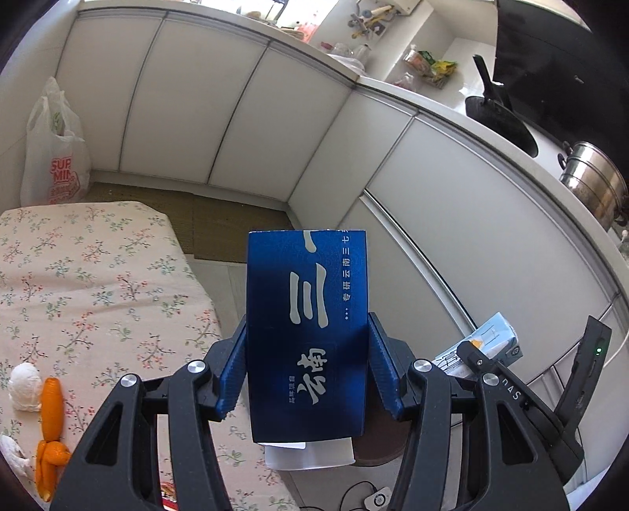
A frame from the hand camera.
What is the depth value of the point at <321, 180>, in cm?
95.6 cm.

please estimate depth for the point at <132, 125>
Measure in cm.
60.0 cm.

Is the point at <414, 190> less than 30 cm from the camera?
No.

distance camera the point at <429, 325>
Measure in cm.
53.6 cm.

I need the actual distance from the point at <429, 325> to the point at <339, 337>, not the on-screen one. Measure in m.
0.534 m.

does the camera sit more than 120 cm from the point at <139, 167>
No.

